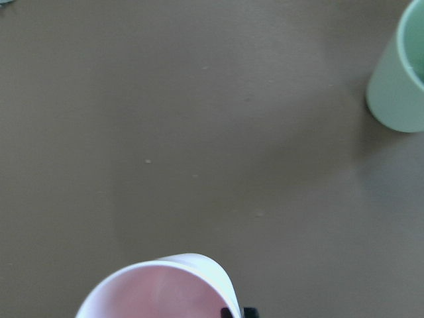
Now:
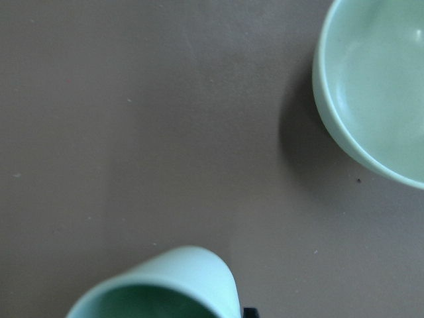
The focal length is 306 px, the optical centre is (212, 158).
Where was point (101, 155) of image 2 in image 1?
[266, 33]
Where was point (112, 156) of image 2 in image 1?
[275, 31]
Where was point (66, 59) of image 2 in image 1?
out of view
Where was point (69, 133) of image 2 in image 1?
[236, 25]
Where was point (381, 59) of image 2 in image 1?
out of view
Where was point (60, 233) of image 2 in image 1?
[253, 99]
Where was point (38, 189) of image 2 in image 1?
[225, 72]
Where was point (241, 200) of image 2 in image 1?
[392, 32]
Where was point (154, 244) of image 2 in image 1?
[331, 85]
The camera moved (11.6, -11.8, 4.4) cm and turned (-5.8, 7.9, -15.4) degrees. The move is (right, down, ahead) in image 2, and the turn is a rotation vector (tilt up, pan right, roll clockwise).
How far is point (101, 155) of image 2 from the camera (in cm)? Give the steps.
In image 1: (266, 33)
Lens distortion: small
Without the rotation = (266, 33) rotated by (5.8, -7.9, 15.4) degrees = (261, 13)
Disparity in x = 261 - 101 = 160 px
Pixels from centre = 261 - 212 = 49 px
Depth = (focal length × move right - pixels from centre × move ahead) / disparity = (306 × 11.6 - 49 × 4.4) / 160 = (3549.6 - 215.6) / 160 = 3334 / 160 = 20.8 cm
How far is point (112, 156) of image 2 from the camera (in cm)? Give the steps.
In image 1: (275, 31)
Lens distortion: small
Without the rotation = (275, 31) rotated by (5.8, -7.9, 15.4) degrees = (270, 14)
Disparity in x = 270 - 112 = 158 px
Pixels from centre = 270 - 212 = 58 px
Depth = (focal length × move right - pixels from centre × move ahead) / disparity = (306 × 11.6 - 58 × 4.4) / 158 = (3549.6 - 255.2) / 158 = 3294.4 / 158 = 20.9 cm
